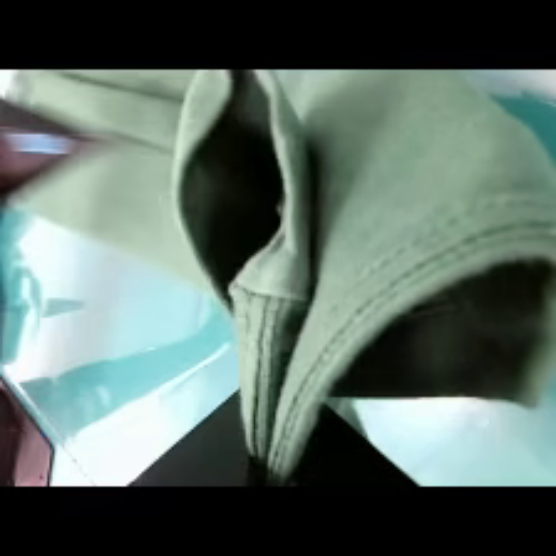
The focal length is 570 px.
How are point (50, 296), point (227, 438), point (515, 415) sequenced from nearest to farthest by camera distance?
point (227, 438) → point (515, 415) → point (50, 296)

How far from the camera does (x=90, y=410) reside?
2.093 ft

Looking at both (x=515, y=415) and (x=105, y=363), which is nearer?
(x=515, y=415)

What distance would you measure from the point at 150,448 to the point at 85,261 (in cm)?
20.5

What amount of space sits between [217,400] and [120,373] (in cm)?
14.9

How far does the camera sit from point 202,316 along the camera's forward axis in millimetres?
474

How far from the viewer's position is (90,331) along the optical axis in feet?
2.014

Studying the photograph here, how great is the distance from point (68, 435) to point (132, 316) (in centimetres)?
22.4

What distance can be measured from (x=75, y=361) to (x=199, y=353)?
0.226 meters

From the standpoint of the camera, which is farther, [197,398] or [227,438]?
[197,398]

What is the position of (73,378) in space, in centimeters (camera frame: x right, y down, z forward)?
(-19.4, 8.1, 65.7)

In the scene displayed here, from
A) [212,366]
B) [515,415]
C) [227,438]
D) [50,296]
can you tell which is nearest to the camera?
[227,438]

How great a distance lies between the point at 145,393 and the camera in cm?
55.3

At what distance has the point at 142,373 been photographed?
0.550 m

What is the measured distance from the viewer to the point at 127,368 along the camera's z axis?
56.8 centimetres

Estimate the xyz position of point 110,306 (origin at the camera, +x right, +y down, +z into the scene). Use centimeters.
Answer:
(-13.3, -0.2, 57.7)

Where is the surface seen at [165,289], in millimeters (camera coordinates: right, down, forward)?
(-68, -17, 506)

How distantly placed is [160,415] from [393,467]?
1.479 ft

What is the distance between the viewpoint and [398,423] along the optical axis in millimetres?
355

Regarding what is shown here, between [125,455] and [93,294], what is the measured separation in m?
0.173

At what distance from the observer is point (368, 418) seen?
1.216 ft

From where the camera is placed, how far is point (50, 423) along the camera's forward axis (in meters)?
0.714

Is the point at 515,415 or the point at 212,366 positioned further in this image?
the point at 212,366
